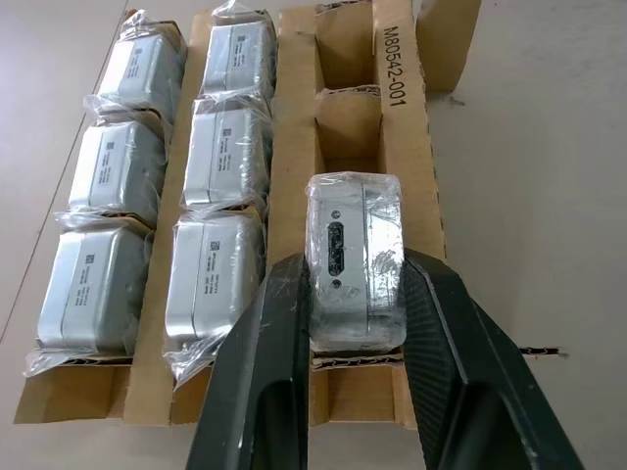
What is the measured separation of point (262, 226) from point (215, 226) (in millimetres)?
17

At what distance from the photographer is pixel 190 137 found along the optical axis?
14.1cm

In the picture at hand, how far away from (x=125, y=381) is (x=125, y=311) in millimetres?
40

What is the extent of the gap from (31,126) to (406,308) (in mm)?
237

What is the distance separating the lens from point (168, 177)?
15.1 centimetres

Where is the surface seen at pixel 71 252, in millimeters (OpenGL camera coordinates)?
(-83, -5, -129)

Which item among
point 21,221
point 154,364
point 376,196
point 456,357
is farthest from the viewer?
point 21,221

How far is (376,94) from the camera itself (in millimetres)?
142

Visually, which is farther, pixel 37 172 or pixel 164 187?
pixel 37 172

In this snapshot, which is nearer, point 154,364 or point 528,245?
point 154,364

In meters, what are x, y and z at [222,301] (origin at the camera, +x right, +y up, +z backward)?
(-0.027, -0.019, -0.114)

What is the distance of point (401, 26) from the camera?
0.159m

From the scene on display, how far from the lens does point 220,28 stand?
0.523 feet

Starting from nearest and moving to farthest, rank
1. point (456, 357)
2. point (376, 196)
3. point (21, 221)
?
point (456, 357) → point (376, 196) → point (21, 221)

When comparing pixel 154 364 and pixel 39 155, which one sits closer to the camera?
pixel 154 364

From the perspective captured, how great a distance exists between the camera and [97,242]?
130 millimetres

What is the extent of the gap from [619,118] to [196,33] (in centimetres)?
19.9

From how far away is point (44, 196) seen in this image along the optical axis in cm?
19.6

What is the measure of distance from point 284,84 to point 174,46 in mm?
57

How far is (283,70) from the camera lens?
0.164 m

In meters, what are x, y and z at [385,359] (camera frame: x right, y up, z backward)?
(0.020, -0.033, -0.104)

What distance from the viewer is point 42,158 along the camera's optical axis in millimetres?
206
